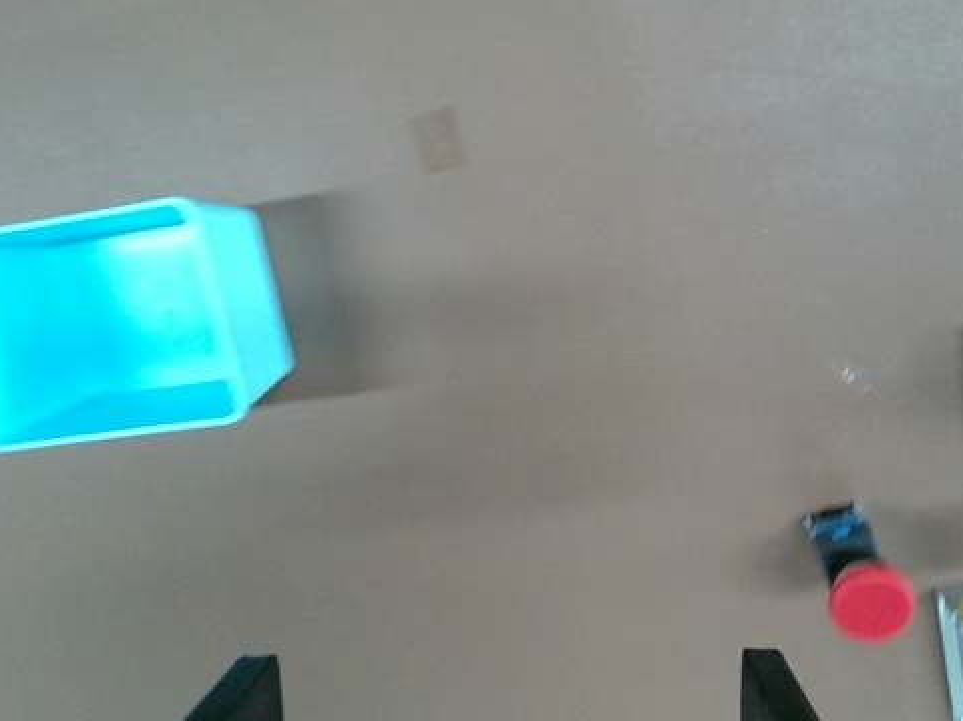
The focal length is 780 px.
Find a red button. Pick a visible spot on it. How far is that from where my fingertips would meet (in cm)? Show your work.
Where the fingertips would meet: at (516, 670), depth ≈ 16.4 cm
Red button: at (873, 597), depth ≈ 35.6 cm
Ahead = object depth - fingertip depth = 35.6 - 16.4 = 19.2 cm
Right of the fingertips ≈ 15.2 cm
Down from the fingertips ≈ 4.0 cm
Distance = √(ahead² + right² + down²) = √(19.2² + 15.2² + 4.0²) = 24.8 cm
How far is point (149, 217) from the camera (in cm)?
38.4
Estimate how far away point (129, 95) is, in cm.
41.3
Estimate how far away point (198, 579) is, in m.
0.483
